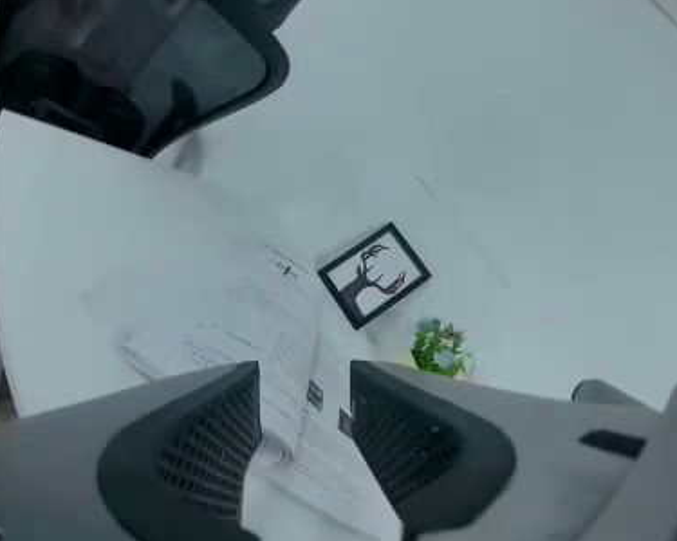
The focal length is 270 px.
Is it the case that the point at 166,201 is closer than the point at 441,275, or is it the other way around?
the point at 166,201

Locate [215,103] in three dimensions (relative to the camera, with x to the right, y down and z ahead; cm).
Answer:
(-23.2, -31.7, 42.7)

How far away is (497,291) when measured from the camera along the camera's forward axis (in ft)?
1.890

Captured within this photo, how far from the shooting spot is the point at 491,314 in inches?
22.82

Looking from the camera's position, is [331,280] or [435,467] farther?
[331,280]

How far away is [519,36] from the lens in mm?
509

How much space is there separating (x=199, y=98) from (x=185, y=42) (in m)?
0.121

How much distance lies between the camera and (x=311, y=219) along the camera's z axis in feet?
2.195

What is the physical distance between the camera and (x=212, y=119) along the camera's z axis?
1.489 feet

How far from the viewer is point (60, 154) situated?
6.54 inches

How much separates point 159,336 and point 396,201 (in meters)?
0.562

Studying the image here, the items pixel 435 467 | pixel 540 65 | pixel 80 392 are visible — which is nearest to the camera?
pixel 435 467

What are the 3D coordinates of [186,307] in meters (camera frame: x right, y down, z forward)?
(-0.123, 0.033, 0.205)

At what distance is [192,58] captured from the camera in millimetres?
324

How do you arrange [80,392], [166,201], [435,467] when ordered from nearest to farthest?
[435,467], [80,392], [166,201]

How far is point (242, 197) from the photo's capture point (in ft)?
1.652

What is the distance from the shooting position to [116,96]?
34.4 centimetres

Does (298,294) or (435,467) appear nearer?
(435,467)

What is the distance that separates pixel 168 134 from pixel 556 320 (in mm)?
947

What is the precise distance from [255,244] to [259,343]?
7.45 inches

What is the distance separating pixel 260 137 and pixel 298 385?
2.302ft

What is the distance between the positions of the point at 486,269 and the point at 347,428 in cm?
45.2

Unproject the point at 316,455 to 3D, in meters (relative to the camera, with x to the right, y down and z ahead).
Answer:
(-0.017, 0.179, 0.243)
